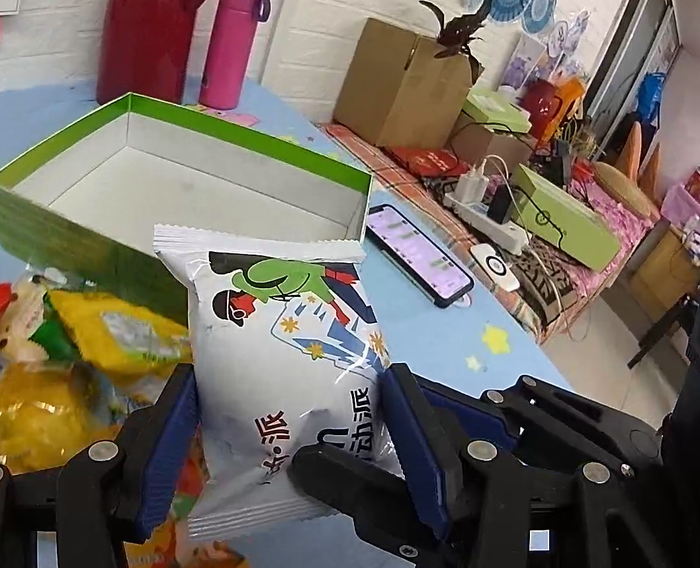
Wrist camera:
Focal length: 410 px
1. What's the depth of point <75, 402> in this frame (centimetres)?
15.0 centimetres from the camera.
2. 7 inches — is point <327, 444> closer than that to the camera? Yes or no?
Yes
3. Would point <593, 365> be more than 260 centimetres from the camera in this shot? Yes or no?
No
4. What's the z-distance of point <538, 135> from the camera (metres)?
1.354 metres, roughly.
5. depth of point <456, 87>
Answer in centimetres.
The depth is 81.8 centimetres.
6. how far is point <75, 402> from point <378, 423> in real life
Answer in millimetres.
Approximately 139 millimetres.
